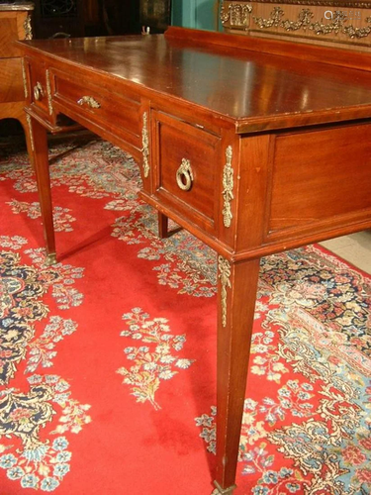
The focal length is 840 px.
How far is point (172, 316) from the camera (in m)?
2.728
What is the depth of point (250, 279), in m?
1.735
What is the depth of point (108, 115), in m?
2.127
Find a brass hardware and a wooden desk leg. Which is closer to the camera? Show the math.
Brass hardware: at (228, 187), depth ~ 161.3 cm
Wooden desk leg: at (43, 184), depth ~ 300.1 cm
Comparison: 161.3 < 300.1
Answer: brass hardware
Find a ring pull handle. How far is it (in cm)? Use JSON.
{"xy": [184, 175], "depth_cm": 179.2}
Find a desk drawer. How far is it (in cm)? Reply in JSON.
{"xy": [187, 169], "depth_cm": 176.6}
